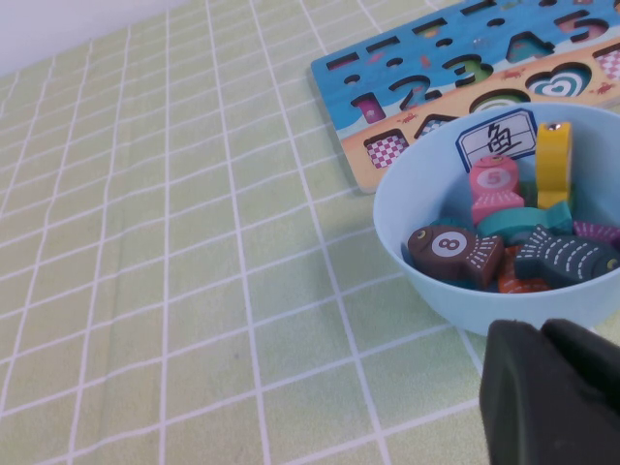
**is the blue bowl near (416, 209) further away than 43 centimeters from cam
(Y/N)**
N.

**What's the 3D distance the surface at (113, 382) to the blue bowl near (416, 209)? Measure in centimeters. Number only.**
20.6

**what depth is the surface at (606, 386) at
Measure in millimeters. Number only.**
89

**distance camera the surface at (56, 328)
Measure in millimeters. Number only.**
410

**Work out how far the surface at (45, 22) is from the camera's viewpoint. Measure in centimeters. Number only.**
77.6

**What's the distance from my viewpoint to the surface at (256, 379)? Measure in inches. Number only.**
12.6

